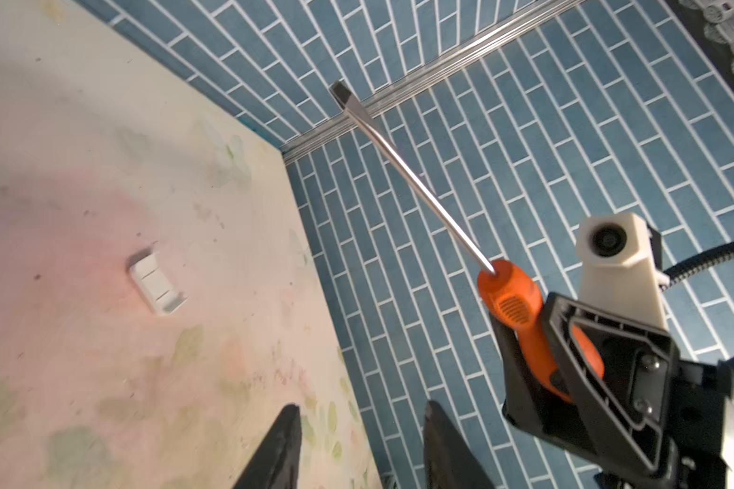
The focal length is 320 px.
Q1. From the viewpoint of someone looking back toward the camera, is the white battery cover seen at x=158, y=283 on their left or right?
A1. right

Q2. Would the centre of the photo get closer to the white battery cover seen at x=158, y=283 if the white battery cover seen at x=158, y=283 were nudged slightly leftward?
A2. no

